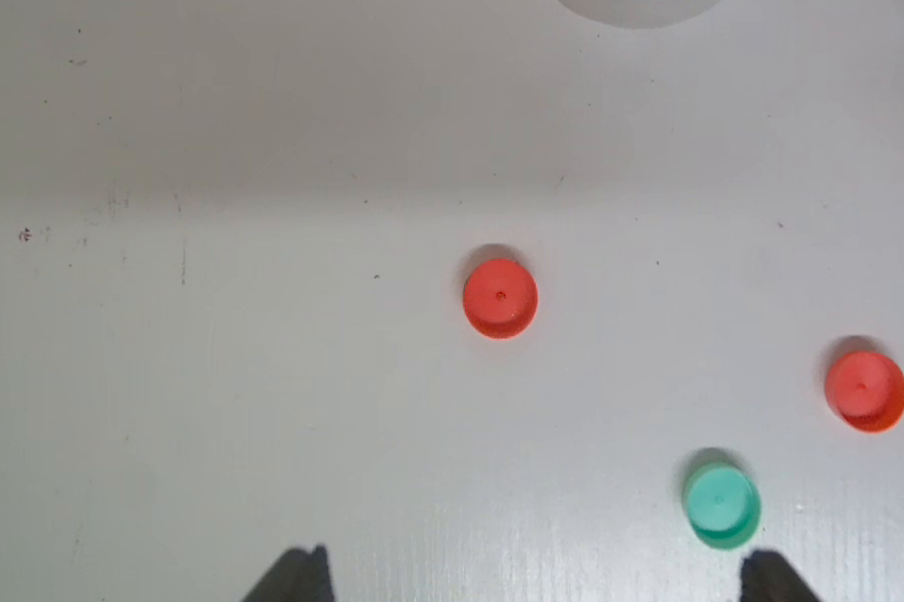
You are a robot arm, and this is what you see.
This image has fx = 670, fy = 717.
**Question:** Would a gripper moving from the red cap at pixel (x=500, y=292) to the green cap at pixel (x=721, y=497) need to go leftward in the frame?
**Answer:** no

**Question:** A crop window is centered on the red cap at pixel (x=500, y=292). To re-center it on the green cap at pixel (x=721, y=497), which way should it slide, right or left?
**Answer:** right

